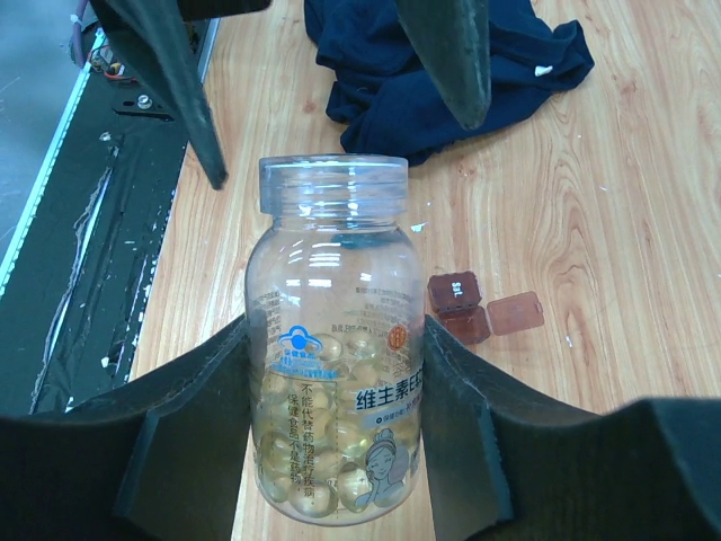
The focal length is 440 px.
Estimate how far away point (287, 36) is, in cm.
49.1
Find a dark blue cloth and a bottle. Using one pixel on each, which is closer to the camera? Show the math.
Dark blue cloth: pixel (389, 102), depth ~ 38.3 cm
Bottle: pixel (334, 286), depth ~ 10.3 cm
Compare the depths: 10.3 < 38.3
Answer: bottle
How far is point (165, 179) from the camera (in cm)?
40.8
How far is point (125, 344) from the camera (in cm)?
34.6
